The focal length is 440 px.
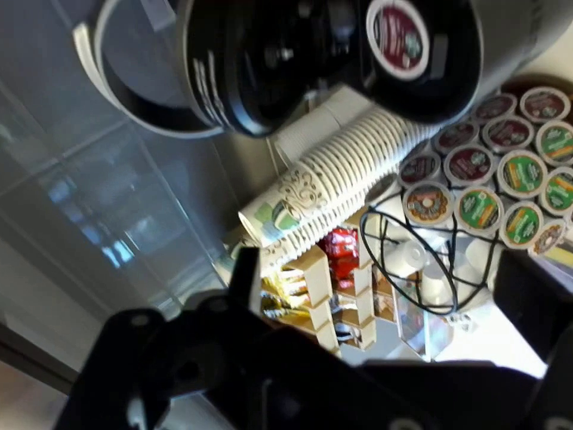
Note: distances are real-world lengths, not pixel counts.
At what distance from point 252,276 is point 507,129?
43.7 cm

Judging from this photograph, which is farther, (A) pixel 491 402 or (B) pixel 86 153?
(B) pixel 86 153

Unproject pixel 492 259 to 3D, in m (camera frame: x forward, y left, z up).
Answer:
(0.451, -0.214, -0.046)

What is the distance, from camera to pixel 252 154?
0.820 meters

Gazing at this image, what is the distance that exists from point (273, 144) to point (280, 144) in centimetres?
11.8

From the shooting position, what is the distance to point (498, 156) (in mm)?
456

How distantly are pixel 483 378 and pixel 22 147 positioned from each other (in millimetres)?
634

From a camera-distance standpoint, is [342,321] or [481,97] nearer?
[481,97]

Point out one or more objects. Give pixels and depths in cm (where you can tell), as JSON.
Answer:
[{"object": "raised lid", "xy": [242, 59]}, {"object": "pod", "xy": [397, 39], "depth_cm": 26.4}]

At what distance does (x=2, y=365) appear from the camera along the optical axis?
0.996ft

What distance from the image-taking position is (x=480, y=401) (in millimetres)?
84

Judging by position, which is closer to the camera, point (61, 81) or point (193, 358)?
point (193, 358)

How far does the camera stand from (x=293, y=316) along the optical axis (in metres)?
0.959

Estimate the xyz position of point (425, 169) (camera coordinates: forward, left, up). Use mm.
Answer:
(470, -150, 49)

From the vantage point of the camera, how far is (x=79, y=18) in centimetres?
52.9

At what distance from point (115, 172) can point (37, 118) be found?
0.446 ft

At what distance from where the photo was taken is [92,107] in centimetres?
60.1

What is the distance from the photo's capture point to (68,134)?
603mm
